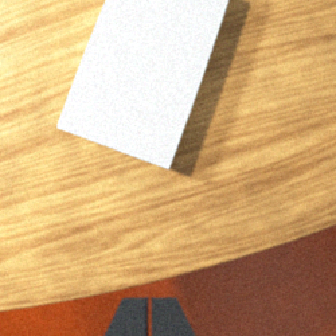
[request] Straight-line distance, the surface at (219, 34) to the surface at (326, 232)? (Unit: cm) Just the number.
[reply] 104.0
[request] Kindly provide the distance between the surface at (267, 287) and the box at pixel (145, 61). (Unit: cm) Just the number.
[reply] 107.9
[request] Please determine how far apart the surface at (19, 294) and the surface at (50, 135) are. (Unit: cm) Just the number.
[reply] 20.2
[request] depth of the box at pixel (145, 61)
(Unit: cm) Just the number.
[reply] 36.6
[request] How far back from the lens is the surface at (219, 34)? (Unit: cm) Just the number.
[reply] 38.5
